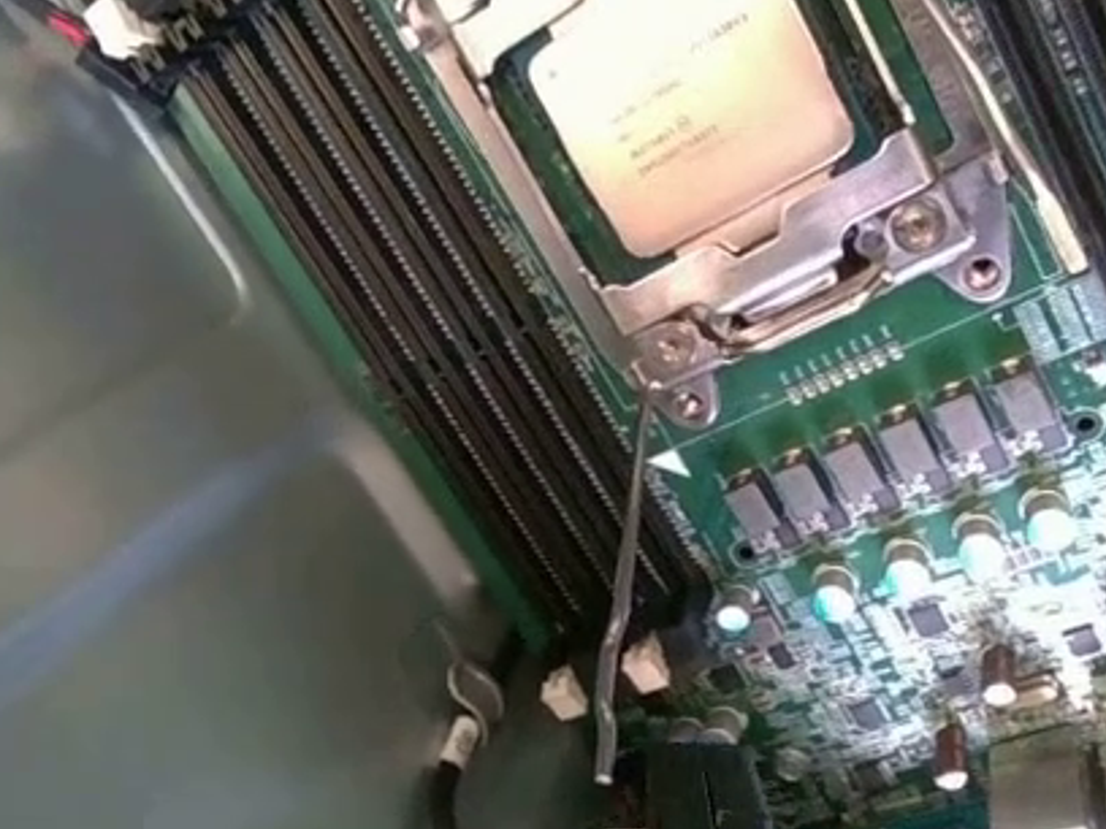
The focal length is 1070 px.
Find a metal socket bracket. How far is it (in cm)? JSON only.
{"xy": [838, 266], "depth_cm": 17.9}
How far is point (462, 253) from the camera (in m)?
0.198
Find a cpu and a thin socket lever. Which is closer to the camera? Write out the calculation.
Cpu: pixel (676, 90), depth ≈ 16.9 cm
Thin socket lever: pixel (622, 591), depth ≈ 20.6 cm
Depths: 16.9 < 20.6
Closer to the camera: cpu
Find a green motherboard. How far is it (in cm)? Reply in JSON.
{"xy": [1055, 361], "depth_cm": 17.9}
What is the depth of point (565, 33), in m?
0.170
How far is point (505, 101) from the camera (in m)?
0.183
